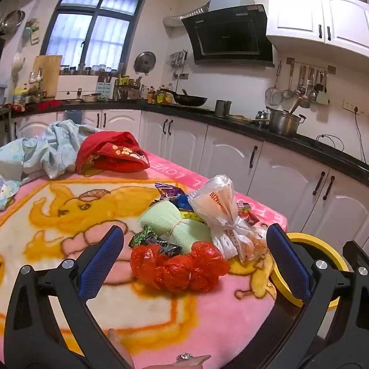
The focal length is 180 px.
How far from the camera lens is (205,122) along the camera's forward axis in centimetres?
109.8

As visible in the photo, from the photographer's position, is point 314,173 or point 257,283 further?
point 314,173

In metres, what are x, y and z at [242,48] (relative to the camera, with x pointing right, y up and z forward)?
(0.492, 1.197, 1.130)

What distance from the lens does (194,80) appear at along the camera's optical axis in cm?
173.7

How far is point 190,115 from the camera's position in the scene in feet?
3.841

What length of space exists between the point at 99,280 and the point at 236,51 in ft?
5.732

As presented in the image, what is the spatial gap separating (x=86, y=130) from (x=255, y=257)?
62.0 cm

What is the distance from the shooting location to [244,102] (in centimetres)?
138.7

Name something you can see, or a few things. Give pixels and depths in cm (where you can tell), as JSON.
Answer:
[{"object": "light blue cloth", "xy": [23, 164]}, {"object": "pink cartoon blanket", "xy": [51, 227], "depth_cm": 25.4}, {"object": "green foam roll", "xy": [170, 224], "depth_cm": 28.6}, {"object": "red cloth", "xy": [113, 153], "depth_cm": 45.4}, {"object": "crumpled red plastic bag", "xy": [179, 270], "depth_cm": 19.3}, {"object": "knotted white plastic bag", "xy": [224, 219], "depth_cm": 26.7}]

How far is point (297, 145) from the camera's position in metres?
0.708

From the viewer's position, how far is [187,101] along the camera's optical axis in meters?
1.391

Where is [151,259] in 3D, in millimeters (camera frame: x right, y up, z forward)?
(-41, -90, 195)

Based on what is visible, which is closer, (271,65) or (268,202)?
(268,202)

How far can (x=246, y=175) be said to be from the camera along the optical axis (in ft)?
3.187

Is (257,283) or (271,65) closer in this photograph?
(257,283)

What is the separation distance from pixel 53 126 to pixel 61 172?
7.78 inches

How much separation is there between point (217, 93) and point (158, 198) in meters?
1.525

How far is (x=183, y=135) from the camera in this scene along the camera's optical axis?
127.3 cm
